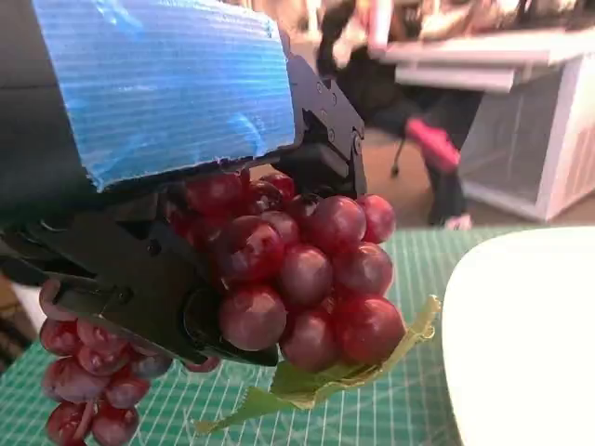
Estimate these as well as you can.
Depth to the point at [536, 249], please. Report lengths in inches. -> 9.8
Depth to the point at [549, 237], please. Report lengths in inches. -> 9.8
